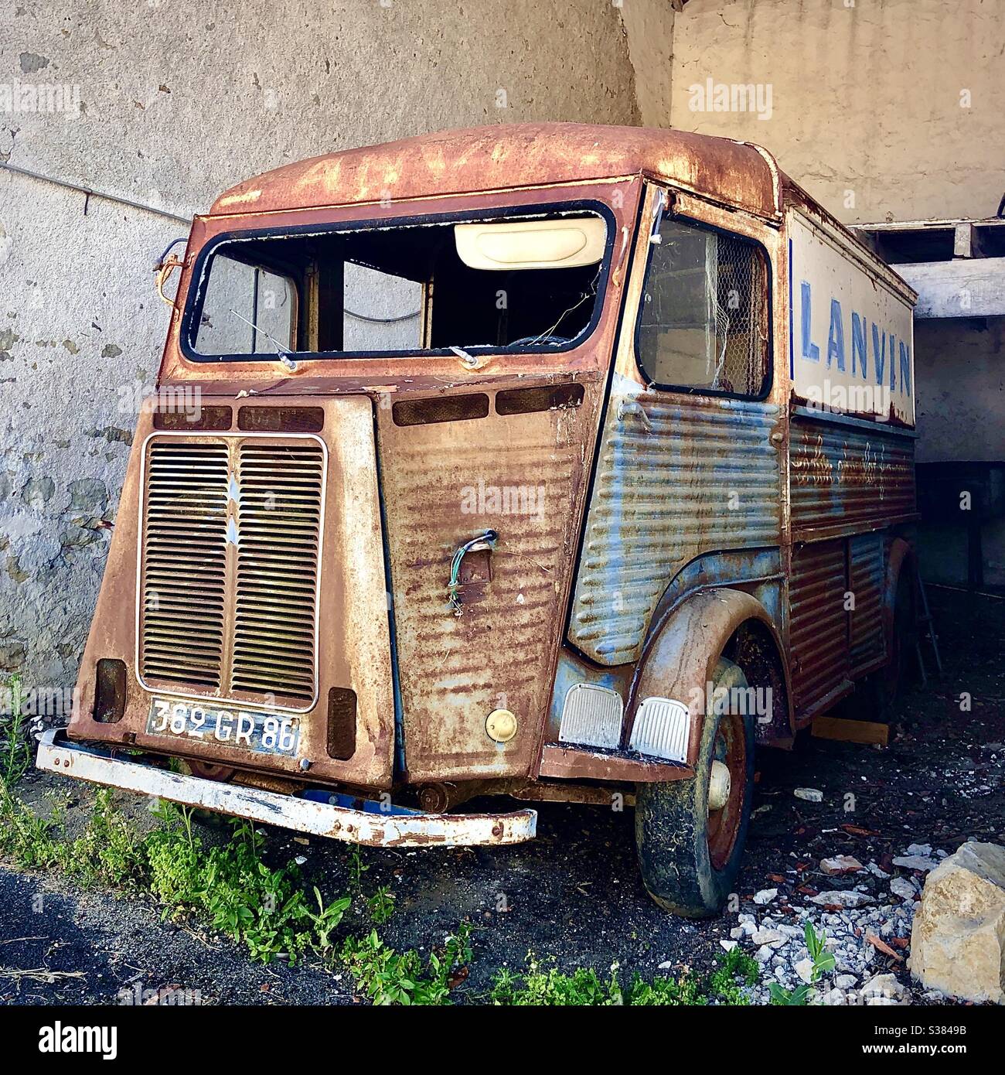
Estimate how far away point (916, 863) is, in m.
3.861
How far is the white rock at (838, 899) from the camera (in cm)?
356.6
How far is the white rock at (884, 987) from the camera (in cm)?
291.6
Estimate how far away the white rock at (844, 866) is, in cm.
386.9
